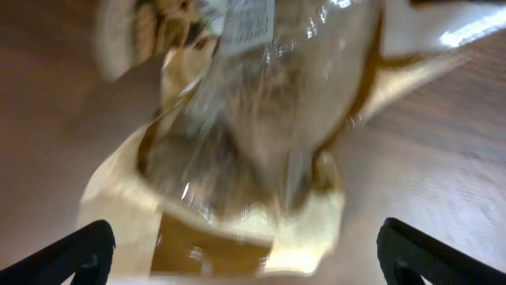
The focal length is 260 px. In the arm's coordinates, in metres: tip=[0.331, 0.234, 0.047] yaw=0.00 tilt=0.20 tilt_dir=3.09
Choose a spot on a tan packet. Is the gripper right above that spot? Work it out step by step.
Tan packet: at (261, 142)
Where the gripper would land: (269, 169)
Error right in the image ≈ -0.005 m
Error up in the image ≈ 0.015 m
Image right, in the arm's axes = (cos(yaw), sin(yaw)) = (cos(0.00), sin(0.00)) = (1.000, 0.000)
Image up, in the arm's axes = (-sin(yaw), cos(yaw)) = (0.000, 1.000)
Move = error right × image right + error up × image up = -0.005 × (1.000, 0.000) + 0.015 × (0.000, 1.000) = (-0.005, 0.015) m
Goal = tip + move = (0.331, 0.234) + (-0.005, 0.015) = (0.326, 0.249) m
Distance to move = √((-0.005)² + 0.015²) = 0.016 m
Lined up (within 0.02 m)? 0.016 < 0.02, so yes
